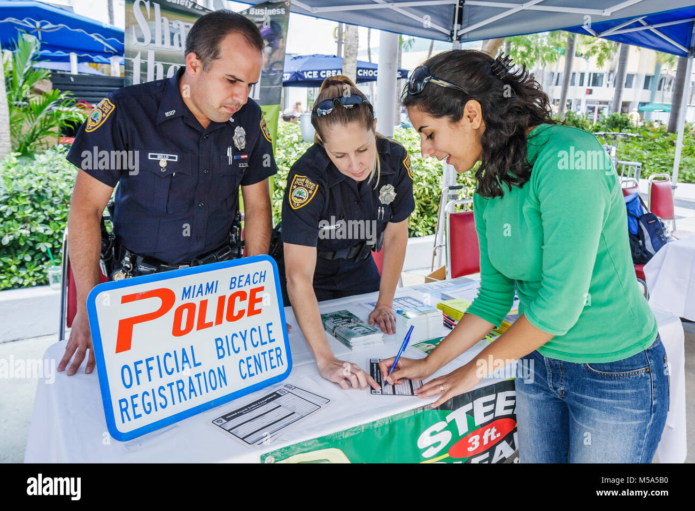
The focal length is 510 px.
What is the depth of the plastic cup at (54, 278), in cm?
344.7
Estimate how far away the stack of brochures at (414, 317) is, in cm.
170.0
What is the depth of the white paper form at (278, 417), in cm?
119.6
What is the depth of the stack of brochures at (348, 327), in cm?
161.3
